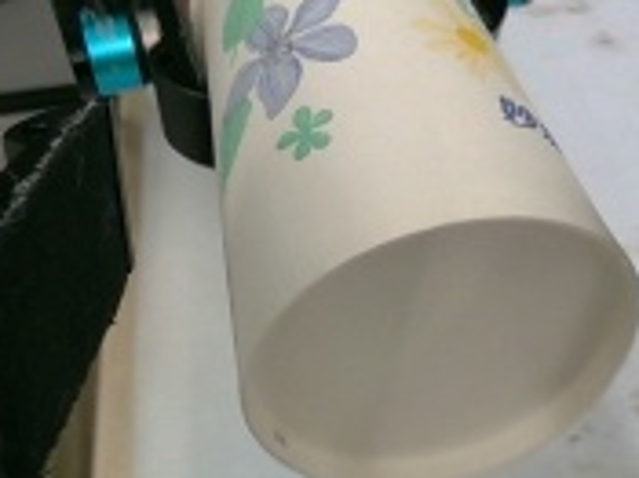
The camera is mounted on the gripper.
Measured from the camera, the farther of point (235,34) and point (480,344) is point (235,34).
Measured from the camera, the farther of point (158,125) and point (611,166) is point (158,125).
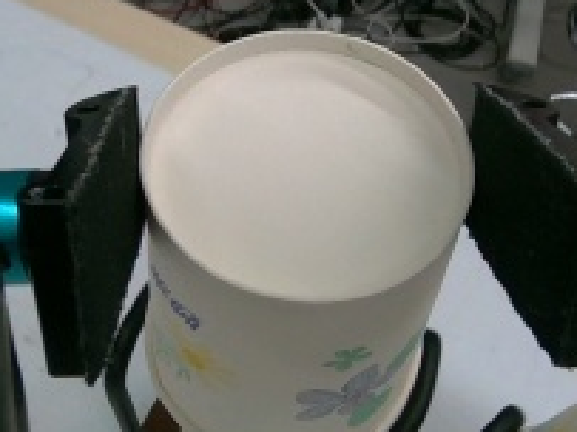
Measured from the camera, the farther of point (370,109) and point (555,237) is point (370,109).
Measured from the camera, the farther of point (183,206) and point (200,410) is point (200,410).
